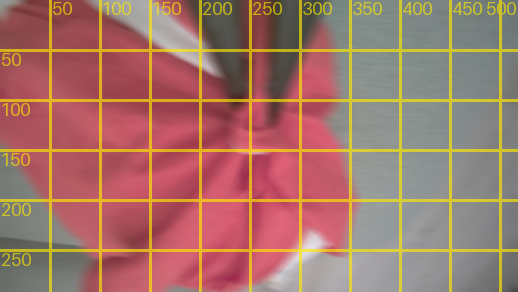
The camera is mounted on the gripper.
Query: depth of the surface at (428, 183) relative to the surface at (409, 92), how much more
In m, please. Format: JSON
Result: {"answer_m": 0.037}
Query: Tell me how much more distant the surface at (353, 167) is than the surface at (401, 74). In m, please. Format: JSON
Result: {"answer_m": 0.032}
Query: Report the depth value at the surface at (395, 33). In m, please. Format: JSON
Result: {"answer_m": 0.131}
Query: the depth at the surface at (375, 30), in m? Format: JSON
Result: {"answer_m": 0.131}
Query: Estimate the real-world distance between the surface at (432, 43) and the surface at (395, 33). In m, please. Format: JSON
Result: {"answer_m": 0.030}
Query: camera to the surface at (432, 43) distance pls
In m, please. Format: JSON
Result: {"answer_m": 0.133}
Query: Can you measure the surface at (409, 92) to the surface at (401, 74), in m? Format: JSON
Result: {"answer_m": 0.017}
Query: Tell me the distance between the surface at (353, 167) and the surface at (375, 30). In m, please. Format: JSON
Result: {"answer_m": 0.108}
